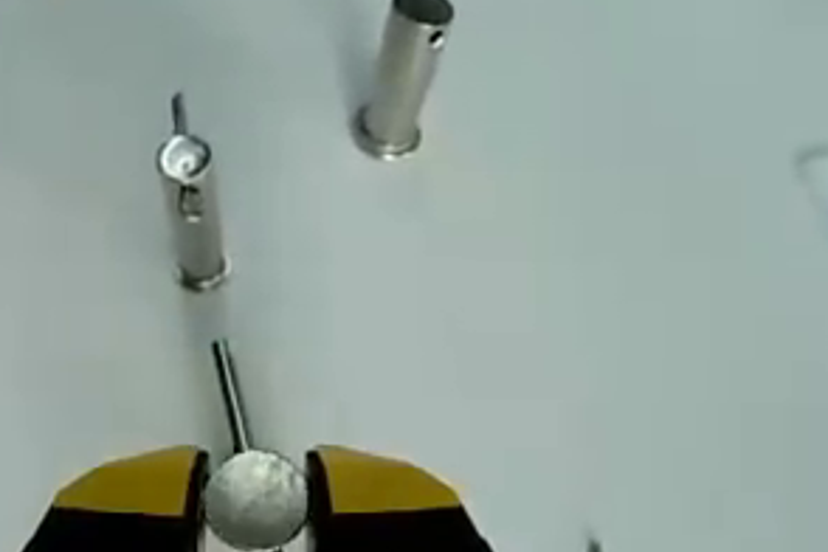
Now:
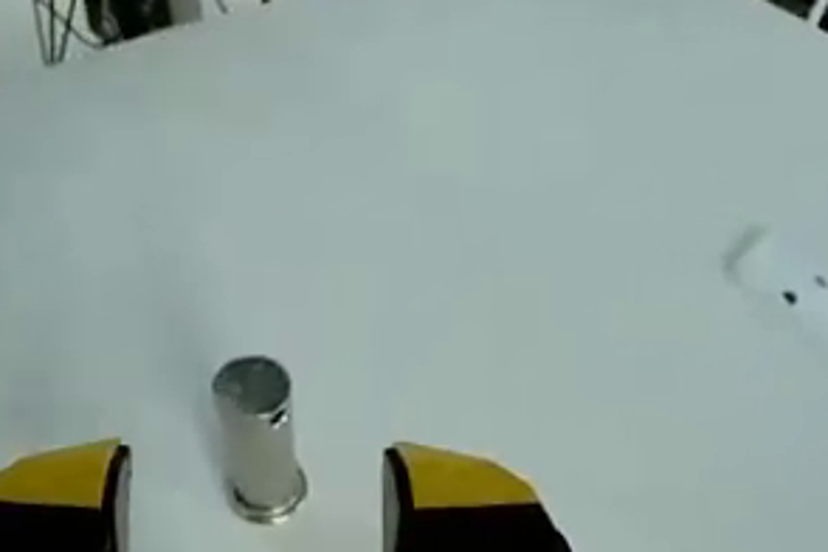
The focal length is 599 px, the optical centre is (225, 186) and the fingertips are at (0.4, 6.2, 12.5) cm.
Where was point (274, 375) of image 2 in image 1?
[441, 6]
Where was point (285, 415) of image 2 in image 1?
[441, 39]
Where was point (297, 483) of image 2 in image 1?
[411, 135]
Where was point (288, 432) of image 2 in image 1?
[433, 66]
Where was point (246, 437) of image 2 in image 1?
[398, 57]
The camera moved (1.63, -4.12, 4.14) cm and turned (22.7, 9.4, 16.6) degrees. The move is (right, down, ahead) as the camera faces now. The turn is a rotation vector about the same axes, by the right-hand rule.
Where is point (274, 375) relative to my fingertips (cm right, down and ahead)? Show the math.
In image 1: (441, 6)
Lens distortion: too large to triangulate
Depth by eye ≈ 13.9 cm
Right of the camera ≈ 1.2 cm
Down from the camera ≈ 4.6 cm
From the fingertips = (right, down, depth) - fingertips = (1.2, 4.6, 13.9) - (0.4, 6.2, 12.5) = (0.8, -1.6, 1.4) cm
Between the fingers? maybe
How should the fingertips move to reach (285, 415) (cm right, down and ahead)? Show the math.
In image 1: (441, 39)
Lens distortion: too large to triangulate
Depth by eye ≈ 14.0 cm
Right of the camera ≈ 1.5 cm
Down from the camera ≈ 5.7 cm
From the fingertips = (right, down, depth) - fingertips = (1.5, 5.7, 14.0) - (0.4, 6.2, 12.5) = (1.1, -0.5, 1.5) cm
Between the fingers? maybe
